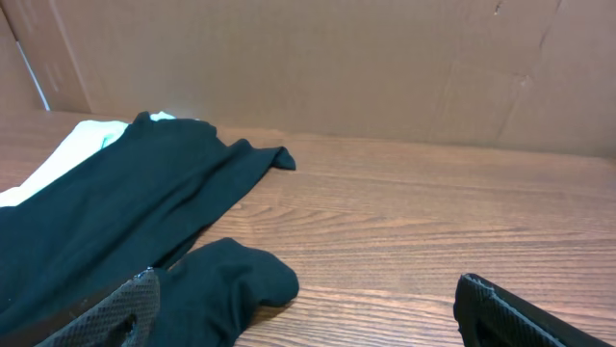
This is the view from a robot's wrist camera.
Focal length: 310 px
Point (498, 227) is at a depth of 40.0 cm.
Straight-line distance, point (303, 301) to point (452, 121): 47.6 cm.
Between point (285, 99) and point (175, 41), the distance is 21.0 cm.
